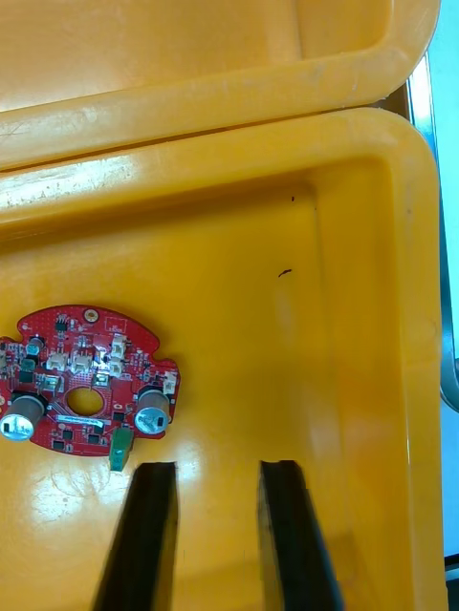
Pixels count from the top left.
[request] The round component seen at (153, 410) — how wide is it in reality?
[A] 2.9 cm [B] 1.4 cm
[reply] [B] 1.4 cm
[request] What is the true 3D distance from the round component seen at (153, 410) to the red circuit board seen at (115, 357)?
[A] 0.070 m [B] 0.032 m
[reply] [B] 0.032 m
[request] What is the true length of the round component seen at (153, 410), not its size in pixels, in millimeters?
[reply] 21 mm
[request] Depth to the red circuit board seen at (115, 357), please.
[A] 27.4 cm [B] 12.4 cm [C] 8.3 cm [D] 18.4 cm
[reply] [D] 18.4 cm
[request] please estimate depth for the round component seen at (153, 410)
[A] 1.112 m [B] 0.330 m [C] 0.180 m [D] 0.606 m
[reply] [C] 0.180 m
